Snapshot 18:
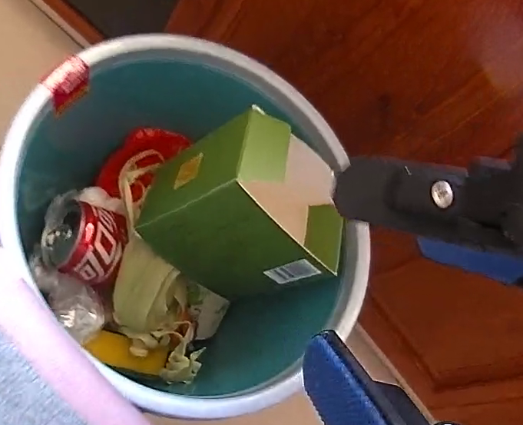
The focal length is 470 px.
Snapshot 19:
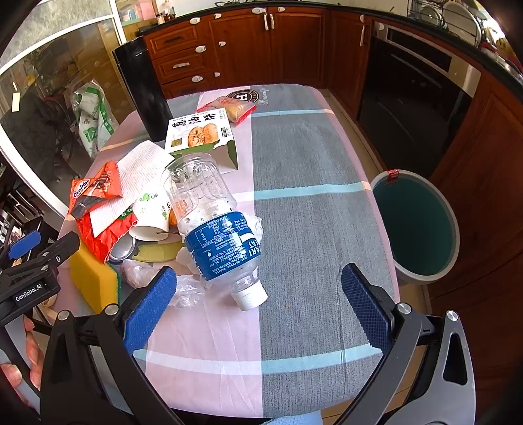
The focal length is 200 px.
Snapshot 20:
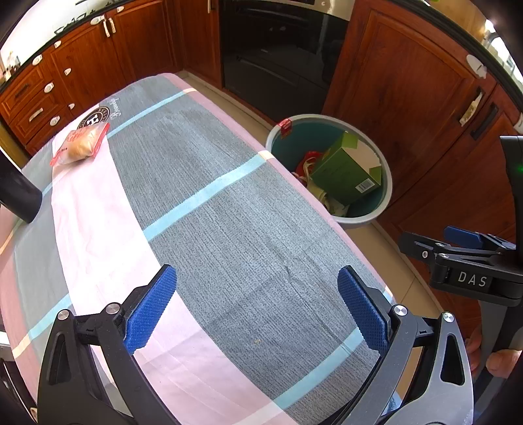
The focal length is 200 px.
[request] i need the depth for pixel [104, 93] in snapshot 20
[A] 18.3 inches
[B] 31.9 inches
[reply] [B]
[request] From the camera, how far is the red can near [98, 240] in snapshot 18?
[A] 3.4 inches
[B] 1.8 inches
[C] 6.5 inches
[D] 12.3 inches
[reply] [D]
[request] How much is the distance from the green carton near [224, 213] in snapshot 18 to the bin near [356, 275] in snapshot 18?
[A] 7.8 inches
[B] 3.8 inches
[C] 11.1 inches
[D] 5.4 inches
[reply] [B]
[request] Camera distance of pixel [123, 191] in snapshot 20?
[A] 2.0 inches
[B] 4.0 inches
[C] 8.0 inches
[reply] [C]
